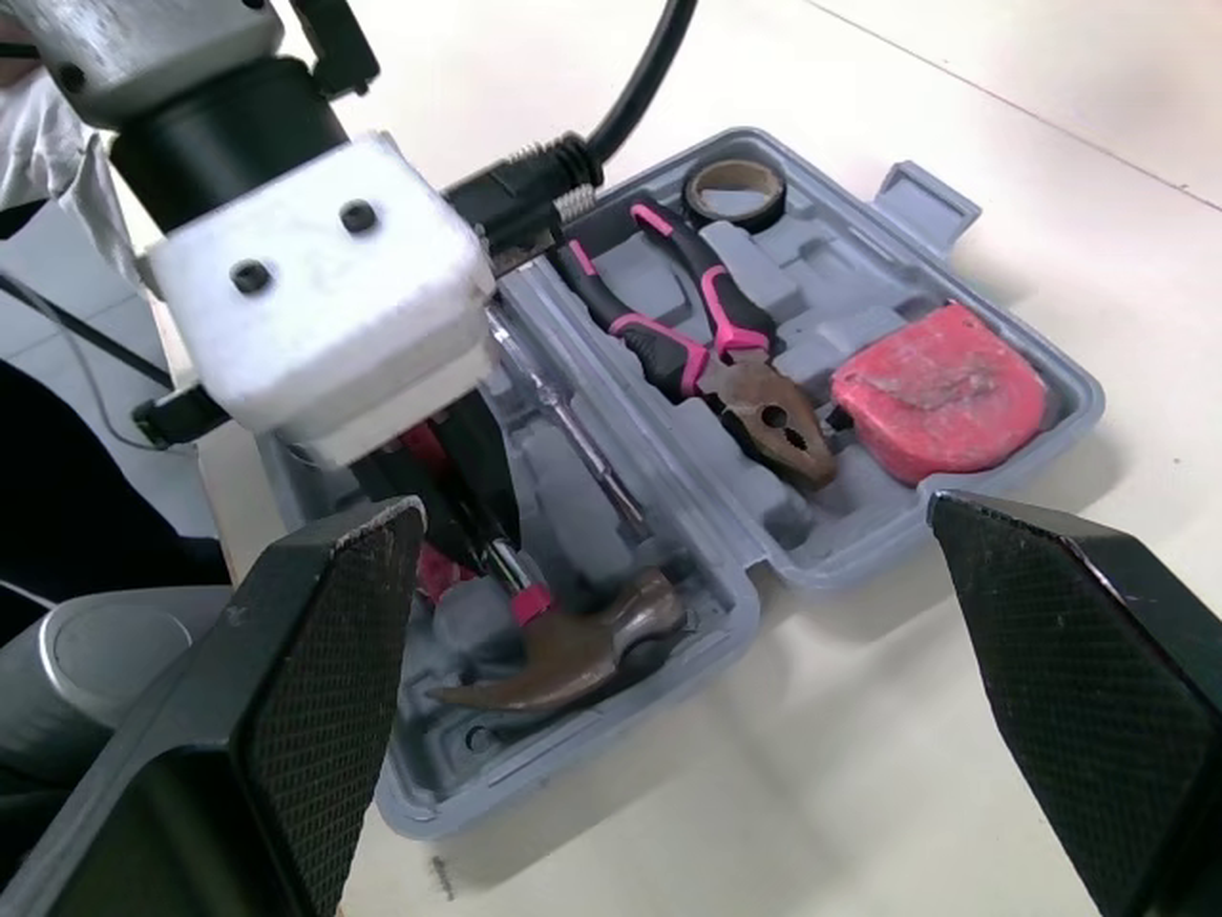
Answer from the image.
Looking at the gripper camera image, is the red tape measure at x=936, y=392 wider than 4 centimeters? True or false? True.
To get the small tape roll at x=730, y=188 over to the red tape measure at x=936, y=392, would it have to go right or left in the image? Right.
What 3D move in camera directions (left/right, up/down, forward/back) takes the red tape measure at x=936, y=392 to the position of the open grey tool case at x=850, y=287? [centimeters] Left: 1.2 centimeters, then up: 4.4 centimeters, then forward: 4.7 centimeters.
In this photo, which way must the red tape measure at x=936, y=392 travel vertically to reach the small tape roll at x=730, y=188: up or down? Up.
